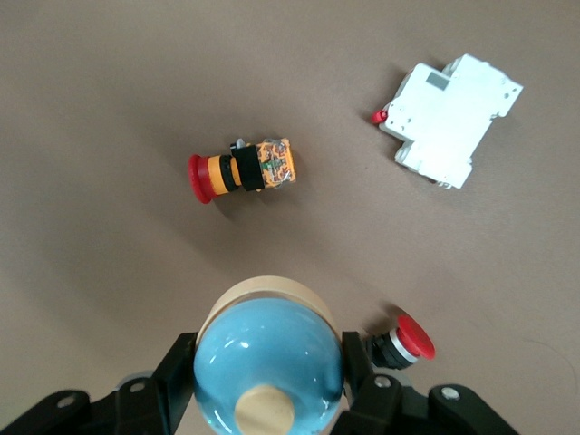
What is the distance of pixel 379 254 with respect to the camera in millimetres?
286

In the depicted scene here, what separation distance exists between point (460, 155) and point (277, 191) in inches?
5.34

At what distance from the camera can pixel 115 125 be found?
0.942 feet

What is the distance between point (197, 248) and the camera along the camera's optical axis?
0.302m

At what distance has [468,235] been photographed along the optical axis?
10.81 inches

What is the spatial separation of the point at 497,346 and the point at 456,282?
0.068 meters

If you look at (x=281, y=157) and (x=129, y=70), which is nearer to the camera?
(x=281, y=157)

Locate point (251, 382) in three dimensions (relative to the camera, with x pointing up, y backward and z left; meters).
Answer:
(-0.055, -0.118, 0.014)

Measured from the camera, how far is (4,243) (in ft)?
1.057

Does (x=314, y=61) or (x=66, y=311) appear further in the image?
(x=66, y=311)

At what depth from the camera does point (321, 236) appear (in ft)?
0.945

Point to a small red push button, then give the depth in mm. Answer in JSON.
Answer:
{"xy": [403, 341], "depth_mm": 264}

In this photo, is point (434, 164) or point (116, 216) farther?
point (116, 216)

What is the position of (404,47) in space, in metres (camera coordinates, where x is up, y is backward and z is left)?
(0.124, -0.252, -0.081)

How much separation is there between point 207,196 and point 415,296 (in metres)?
0.187

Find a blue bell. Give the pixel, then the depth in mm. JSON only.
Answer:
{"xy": [267, 363], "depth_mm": 120}

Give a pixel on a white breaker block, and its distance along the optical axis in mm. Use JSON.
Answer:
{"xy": [450, 120], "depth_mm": 227}

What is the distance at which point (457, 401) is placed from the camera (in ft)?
0.326

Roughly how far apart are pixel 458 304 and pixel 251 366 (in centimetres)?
22.7

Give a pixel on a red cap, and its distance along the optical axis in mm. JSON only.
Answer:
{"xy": [200, 179], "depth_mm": 256}

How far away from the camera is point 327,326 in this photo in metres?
0.138
